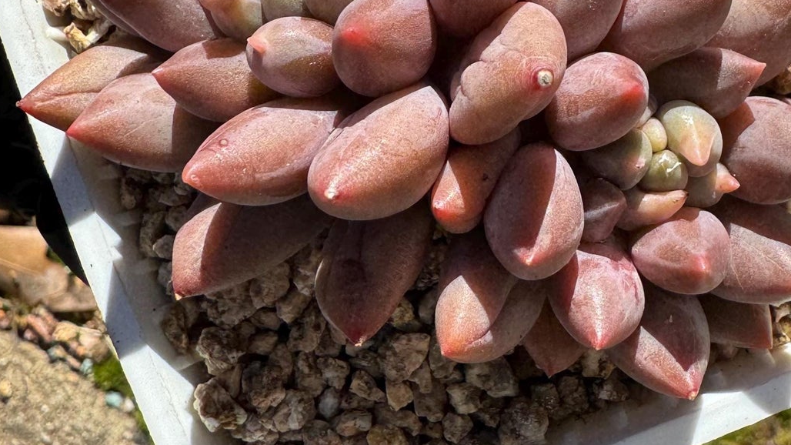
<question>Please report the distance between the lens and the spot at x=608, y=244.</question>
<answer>14.0 centimeters.</answer>
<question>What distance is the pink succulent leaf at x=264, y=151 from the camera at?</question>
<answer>13.2 centimeters.</answer>
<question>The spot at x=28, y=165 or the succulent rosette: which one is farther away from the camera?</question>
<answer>The spot at x=28, y=165.</answer>
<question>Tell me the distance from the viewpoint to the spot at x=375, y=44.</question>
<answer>12.9 centimeters.</answer>
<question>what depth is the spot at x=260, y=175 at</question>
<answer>13.2 centimeters.</answer>
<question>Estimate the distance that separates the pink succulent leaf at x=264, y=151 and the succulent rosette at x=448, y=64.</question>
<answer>2.0 centimeters.</answer>
